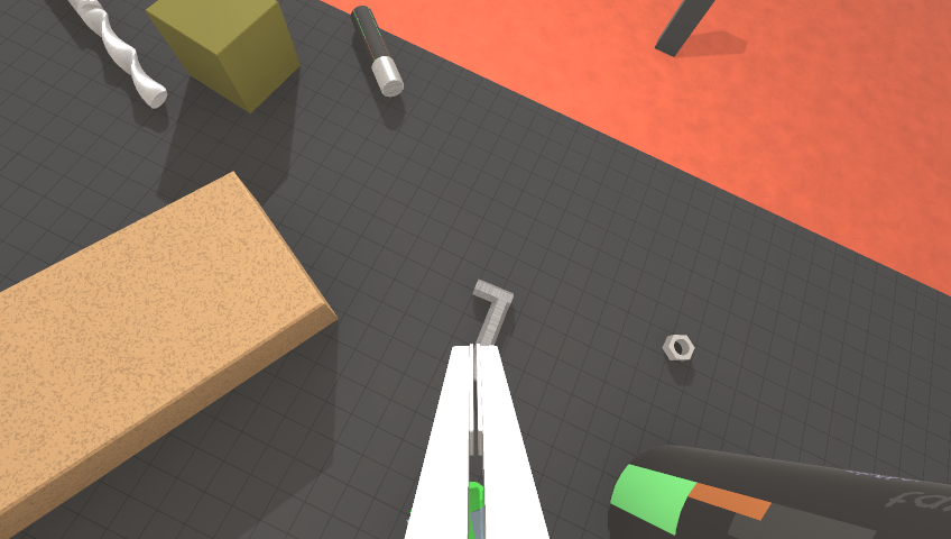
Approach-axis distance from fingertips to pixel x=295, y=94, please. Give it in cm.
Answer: Pixel x=295, y=94 is 10.3 cm ahead.
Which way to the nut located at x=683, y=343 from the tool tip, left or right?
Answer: My answer: right.
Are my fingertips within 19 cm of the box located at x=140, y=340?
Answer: Yes.
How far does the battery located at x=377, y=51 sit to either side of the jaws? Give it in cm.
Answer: 4.3 cm to the left.
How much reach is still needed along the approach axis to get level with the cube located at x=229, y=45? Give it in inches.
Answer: Estimated 2.9 in.
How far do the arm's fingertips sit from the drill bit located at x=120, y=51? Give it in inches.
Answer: 7.7 in from the fingertips.
